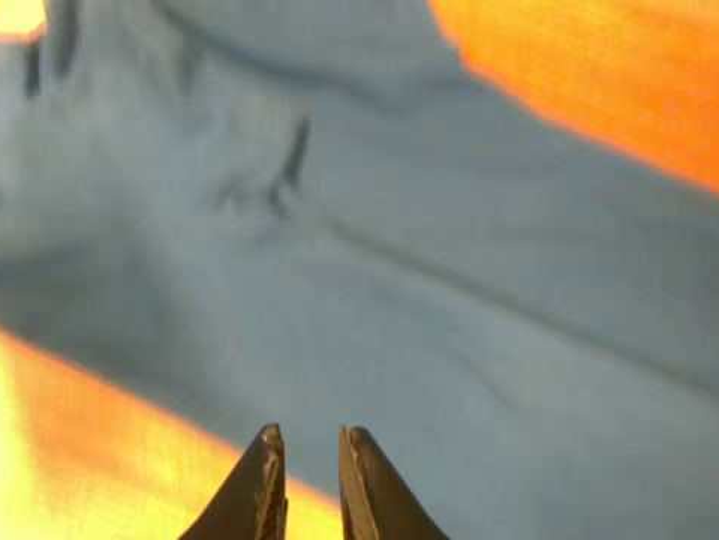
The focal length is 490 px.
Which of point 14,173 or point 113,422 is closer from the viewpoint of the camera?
point 113,422

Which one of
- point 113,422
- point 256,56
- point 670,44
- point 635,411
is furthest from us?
point 670,44

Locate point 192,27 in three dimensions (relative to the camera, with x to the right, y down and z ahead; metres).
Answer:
(-0.130, -0.189, 0.367)

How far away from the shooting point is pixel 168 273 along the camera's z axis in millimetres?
332

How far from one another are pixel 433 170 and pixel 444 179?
0.010m

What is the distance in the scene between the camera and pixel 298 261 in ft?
1.119

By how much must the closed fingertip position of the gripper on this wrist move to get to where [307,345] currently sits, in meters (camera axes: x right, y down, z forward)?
(-0.028, 0.017, 0.235)

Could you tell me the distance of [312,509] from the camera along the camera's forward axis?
30.8cm

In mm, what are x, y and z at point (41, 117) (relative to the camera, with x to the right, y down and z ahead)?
(-243, -116, 350)

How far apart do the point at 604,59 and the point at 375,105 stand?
7.27 inches

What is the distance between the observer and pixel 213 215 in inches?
13.51

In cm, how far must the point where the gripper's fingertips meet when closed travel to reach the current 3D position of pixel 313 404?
23.5

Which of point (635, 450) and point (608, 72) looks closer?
point (635, 450)

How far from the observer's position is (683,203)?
370 mm

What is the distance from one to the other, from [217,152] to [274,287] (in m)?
0.110

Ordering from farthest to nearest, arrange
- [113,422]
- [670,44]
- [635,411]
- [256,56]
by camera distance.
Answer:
[670,44] > [256,56] > [635,411] > [113,422]

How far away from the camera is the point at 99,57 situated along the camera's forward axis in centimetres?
36.0

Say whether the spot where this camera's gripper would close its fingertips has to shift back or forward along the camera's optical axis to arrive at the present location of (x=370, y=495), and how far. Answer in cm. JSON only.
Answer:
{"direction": "back", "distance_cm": 3.0}

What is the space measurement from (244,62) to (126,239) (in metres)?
0.161

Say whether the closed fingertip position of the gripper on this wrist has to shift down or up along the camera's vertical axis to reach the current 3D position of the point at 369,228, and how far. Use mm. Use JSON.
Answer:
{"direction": "up", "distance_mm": 64}

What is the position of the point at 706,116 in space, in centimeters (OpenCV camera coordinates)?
(26.2, -11.7, 38.6)

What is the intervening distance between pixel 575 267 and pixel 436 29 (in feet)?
0.689

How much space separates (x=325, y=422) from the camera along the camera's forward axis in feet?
1.050

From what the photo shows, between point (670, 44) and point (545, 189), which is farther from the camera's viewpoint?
point (670, 44)

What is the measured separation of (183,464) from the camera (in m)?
0.308

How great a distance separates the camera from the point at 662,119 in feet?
1.258

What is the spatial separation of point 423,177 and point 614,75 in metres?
0.174
